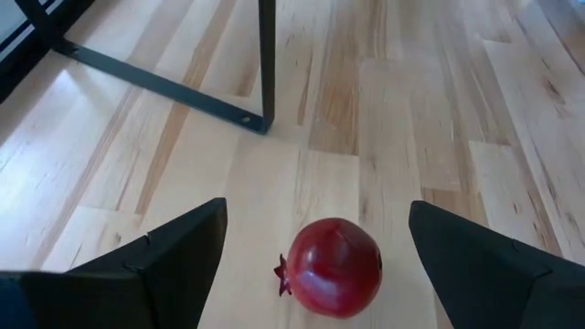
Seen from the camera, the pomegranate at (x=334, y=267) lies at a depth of 13.4 cm.
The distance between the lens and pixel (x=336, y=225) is 14.6 cm.
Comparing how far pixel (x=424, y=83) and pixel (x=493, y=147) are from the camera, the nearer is pixel (x=493, y=147).
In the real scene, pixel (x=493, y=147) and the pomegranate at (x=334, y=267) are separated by 18.3 cm, point to point.
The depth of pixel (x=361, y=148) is 22.5 cm.
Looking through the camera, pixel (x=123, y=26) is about 29.0 cm away.
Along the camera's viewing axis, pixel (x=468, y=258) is 7.5 cm out.
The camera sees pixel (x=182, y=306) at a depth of 7.2 cm.
